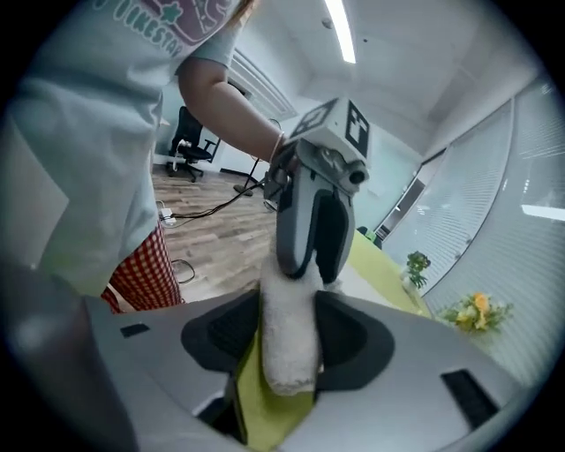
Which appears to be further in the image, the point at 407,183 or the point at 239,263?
the point at 407,183

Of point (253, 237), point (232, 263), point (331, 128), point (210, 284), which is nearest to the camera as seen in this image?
point (331, 128)

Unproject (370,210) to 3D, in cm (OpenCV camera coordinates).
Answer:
(152.5, -28.0, 216.5)

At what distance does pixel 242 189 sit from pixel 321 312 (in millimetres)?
2559

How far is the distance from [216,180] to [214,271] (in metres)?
1.878

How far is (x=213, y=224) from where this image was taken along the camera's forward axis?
1.345m

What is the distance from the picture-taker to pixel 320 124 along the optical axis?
0.315 ft

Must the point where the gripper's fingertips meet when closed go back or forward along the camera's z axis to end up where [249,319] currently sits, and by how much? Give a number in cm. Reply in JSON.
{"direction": "back", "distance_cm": 2.7}

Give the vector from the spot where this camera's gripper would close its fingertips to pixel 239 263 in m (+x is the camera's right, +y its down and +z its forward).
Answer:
(-0.416, 0.290, 1.044)

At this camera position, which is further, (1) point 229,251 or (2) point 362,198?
(2) point 362,198

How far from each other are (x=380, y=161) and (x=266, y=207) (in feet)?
7.390

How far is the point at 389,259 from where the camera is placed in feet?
2.105

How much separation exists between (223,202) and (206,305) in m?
1.971

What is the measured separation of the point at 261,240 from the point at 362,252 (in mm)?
1272

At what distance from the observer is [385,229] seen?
208.4 centimetres

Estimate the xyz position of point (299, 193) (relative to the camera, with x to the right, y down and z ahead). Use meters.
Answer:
(0.011, -0.027, 0.109)

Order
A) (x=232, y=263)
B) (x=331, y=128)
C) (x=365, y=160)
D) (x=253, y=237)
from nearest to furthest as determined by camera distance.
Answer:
(x=331, y=128) → (x=365, y=160) → (x=232, y=263) → (x=253, y=237)

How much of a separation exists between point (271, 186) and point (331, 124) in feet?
0.338

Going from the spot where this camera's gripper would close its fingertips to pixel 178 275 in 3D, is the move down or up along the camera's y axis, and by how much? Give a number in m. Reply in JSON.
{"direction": "down", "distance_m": 0.301}

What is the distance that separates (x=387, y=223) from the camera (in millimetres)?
2056

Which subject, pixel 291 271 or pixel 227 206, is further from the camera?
pixel 227 206

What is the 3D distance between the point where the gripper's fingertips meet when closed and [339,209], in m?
0.111

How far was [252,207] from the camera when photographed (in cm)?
211.4

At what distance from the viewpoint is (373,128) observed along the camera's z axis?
74.31 inches

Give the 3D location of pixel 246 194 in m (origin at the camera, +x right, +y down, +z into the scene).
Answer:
(-0.736, -0.588, 2.393)

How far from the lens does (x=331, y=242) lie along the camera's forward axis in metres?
0.149

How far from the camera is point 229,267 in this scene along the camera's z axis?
1.061m
